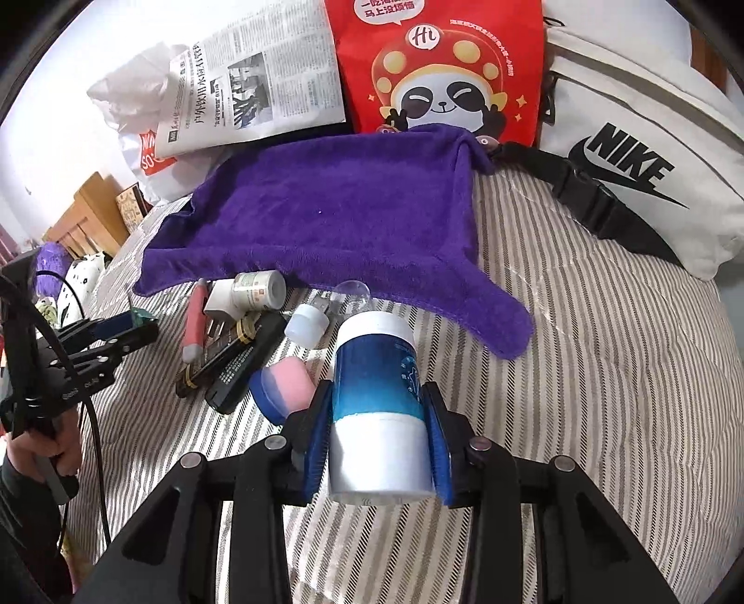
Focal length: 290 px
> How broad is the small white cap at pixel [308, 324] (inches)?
~0.9 inches
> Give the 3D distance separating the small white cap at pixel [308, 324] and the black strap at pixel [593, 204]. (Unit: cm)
~26.1 centimeters
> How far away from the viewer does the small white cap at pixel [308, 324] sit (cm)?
~17.2 centimeters
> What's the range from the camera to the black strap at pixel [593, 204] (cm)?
~19.2 centimeters
